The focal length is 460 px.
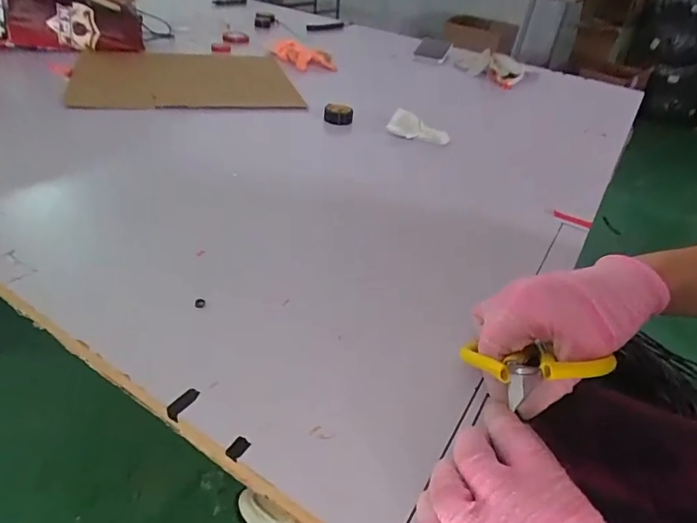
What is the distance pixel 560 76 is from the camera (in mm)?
1122

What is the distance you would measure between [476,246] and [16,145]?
56.2 cm

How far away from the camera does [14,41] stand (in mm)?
824

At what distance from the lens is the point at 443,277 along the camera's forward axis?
1.999 ft

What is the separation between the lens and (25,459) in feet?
3.192

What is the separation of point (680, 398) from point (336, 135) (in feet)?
3.836

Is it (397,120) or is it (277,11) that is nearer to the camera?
(397,120)

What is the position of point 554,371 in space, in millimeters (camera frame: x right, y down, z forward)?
(118, 63, 264)

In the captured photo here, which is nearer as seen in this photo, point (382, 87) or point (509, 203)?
point (509, 203)

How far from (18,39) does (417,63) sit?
804mm

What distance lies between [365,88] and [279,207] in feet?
2.191

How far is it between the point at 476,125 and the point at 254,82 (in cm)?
54.0

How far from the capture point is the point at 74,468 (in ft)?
3.211

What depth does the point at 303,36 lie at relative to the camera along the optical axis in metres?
1.348

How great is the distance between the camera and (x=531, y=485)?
23.2cm

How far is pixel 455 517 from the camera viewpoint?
8.94 inches

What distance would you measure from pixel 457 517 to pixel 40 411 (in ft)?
3.740

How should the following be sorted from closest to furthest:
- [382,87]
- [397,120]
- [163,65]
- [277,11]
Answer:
[397,120] → [163,65] → [382,87] → [277,11]

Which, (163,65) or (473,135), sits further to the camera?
(473,135)

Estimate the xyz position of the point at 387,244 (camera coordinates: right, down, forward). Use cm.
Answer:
(4.9, -2.2, 58.3)

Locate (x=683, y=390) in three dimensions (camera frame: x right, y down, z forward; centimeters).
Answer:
(88.5, 34.1, 121.8)

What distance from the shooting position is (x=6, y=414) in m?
1.028

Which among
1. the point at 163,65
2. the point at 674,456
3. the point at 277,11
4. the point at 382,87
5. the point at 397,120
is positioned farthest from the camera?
the point at 277,11
